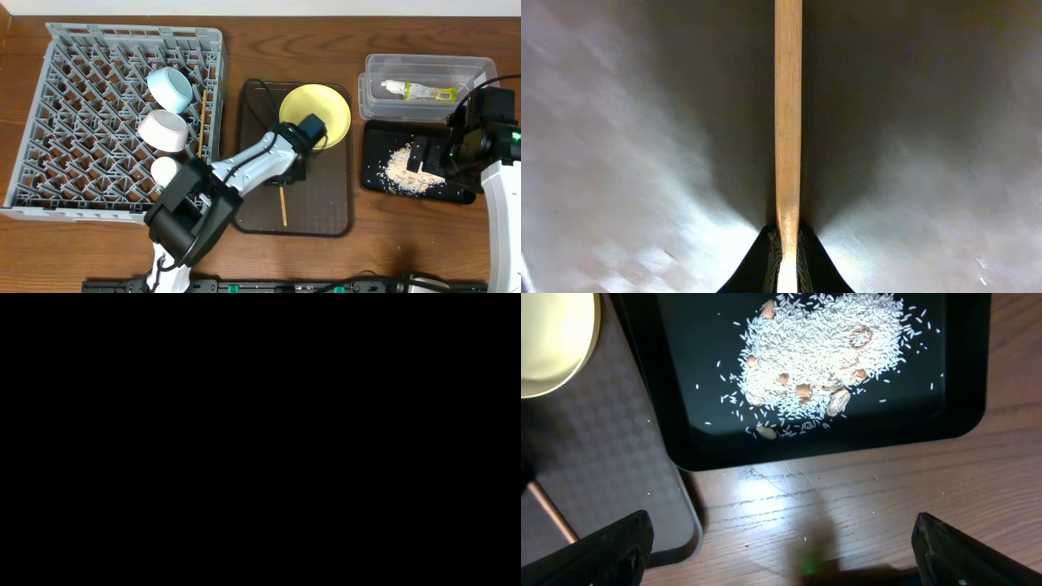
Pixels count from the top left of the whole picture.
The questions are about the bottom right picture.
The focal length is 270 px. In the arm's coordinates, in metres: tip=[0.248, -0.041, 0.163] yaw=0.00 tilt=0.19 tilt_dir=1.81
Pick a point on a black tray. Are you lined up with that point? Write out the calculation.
Black tray: pixel (960, 415)
Going straight down, the gripper lands at: (787, 430)
Error right in the picture: about 0.152 m
Error up in the picture: about 0.020 m
Picture right, in the arm's axes = (cos(yaw), sin(yaw)) = (cos(0.00), sin(0.00)) = (1.000, 0.000)
Picture up, in the arm's axes = (-sin(yaw), cos(yaw)) = (0.000, 1.000)
Move = error right * picture right + error up * picture up = 0.152 * (1.000, 0.000) + 0.020 * (0.000, 1.000) = (0.152, 0.020) m
Goal = tip + move = (0.248, -0.041) + (0.152, 0.020) = (0.400, -0.021) m
Distance to move = sqrt(0.152^2 + 0.020^2) = 0.153 m
Lined up (within 0.02 m)? 0.153 >= 0.02, so no
